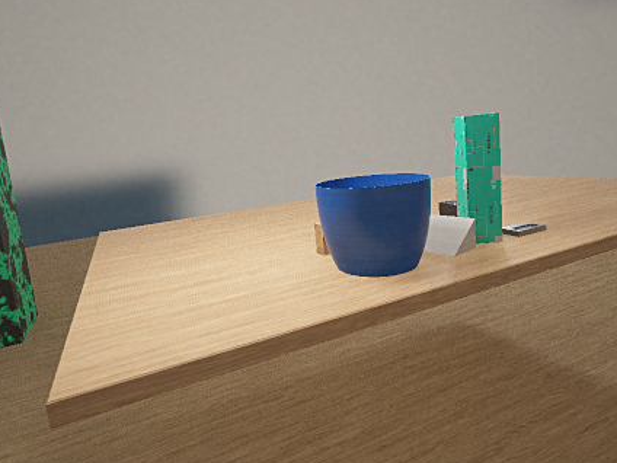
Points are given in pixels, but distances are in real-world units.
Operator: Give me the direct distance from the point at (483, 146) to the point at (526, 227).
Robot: 8.7 in
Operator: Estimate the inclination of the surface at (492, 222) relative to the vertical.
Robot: 0 degrees
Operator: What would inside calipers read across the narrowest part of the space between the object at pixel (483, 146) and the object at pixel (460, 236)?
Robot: 0.5 in
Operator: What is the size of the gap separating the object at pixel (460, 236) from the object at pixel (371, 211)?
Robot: 1.3 in
